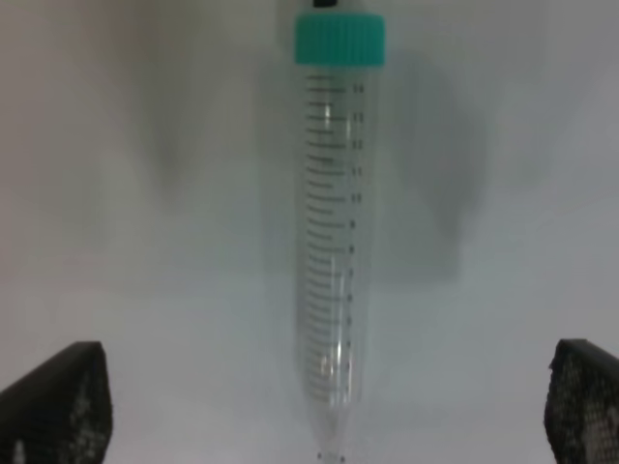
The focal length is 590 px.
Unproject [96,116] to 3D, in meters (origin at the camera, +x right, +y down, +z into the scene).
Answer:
(-0.054, -0.029, 0.149)

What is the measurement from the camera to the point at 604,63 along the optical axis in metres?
0.149

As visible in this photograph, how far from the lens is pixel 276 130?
15.1 centimetres

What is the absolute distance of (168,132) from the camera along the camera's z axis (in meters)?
0.150

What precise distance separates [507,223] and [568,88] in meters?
0.037

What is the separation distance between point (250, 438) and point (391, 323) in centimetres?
5.4

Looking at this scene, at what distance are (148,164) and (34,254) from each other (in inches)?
1.55

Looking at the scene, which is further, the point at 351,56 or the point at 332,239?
the point at 332,239

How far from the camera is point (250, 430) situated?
172 millimetres

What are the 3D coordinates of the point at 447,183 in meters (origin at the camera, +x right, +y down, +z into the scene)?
(0.036, -0.013, 0.155)

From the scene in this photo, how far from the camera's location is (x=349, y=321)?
0.164 metres

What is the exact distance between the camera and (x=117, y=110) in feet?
0.488

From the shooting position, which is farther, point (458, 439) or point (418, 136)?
point (458, 439)

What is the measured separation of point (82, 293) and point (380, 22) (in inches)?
4.10

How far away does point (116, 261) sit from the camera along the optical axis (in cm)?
15.8

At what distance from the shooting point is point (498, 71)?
0.149m

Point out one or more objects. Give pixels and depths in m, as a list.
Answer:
- test tube (334, 242): 0.158 m
